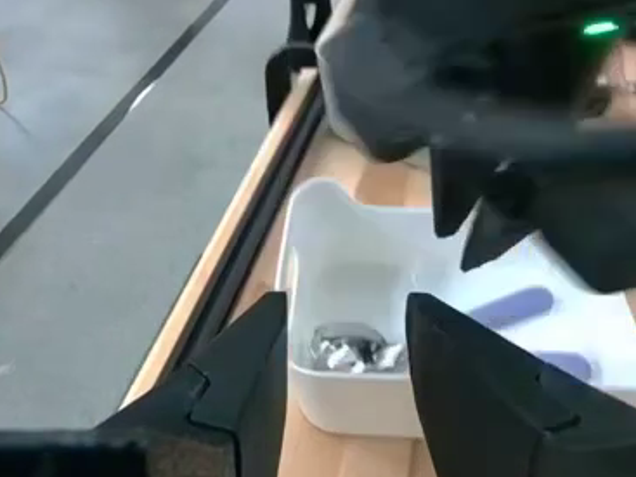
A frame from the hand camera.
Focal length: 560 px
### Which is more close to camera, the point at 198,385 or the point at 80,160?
The point at 198,385 is nearer.

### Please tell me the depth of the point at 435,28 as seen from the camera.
Maybe 13.9 cm.

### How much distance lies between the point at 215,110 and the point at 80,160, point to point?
Roughly 48.8 cm.

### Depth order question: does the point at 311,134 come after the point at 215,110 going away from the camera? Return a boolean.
False

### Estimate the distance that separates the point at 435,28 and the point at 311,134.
roughly 35.9 cm

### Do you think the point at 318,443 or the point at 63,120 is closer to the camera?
The point at 318,443 is closest.

